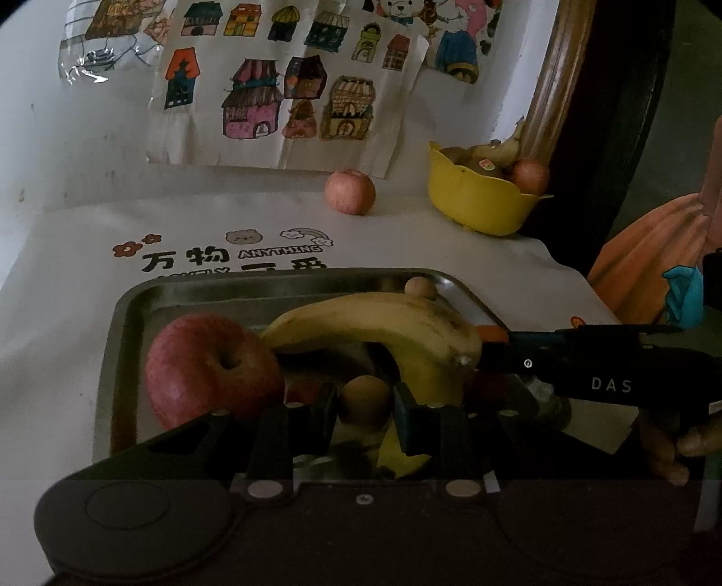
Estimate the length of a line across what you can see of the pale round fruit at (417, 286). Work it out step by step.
Physical span ≈ 2.9 cm
Edge pixels: (406, 283), (437, 291)
Span in pixels = sqrt((437 - 406)^2 + (291 - 283)^2) = 32 px
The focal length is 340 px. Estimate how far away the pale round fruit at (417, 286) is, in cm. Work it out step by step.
Depth = focal length * physical span / span in pixels = 340 * 2.9 / 32 = 30.8 cm
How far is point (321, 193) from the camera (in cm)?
48.2
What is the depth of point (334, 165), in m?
0.478
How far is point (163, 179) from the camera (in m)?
0.363
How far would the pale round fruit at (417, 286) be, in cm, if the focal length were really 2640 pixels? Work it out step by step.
Depth = focal length * physical span / span in pixels = 2640 * 2.9 / 32 = 239.2 cm
